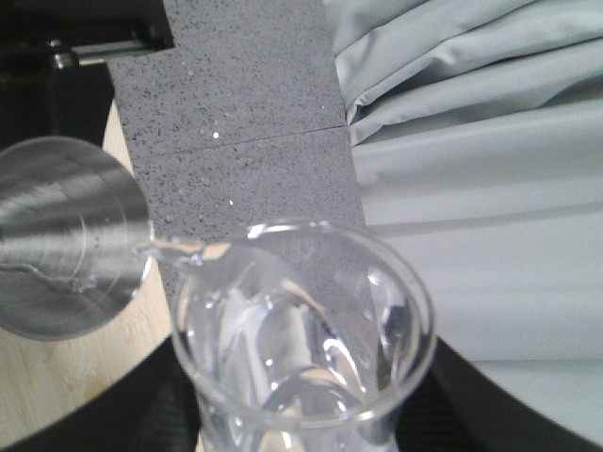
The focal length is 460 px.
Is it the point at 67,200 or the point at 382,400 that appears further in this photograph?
the point at 67,200

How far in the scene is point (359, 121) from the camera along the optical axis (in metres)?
0.561

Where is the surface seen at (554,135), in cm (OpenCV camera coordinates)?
(24.1, -7.8, 45.0)

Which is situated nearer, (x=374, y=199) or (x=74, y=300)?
(x=74, y=300)

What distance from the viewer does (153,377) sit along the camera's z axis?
0.269ft

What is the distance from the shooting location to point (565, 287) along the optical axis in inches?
19.37

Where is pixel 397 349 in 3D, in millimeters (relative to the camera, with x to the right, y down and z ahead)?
(20, 30, 102)

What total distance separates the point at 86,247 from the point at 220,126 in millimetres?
277

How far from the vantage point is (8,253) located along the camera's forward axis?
0.112m

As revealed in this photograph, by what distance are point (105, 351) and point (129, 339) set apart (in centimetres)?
1.6

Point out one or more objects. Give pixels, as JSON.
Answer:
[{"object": "beaker", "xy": [301, 340]}]

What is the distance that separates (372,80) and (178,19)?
245 millimetres

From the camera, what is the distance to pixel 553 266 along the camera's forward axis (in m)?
0.509

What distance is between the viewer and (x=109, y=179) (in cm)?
11.9

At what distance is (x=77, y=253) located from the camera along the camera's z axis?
12.3cm

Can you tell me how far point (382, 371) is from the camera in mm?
118

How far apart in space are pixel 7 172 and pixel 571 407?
1.952ft

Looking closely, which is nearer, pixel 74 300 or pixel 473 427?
pixel 473 427
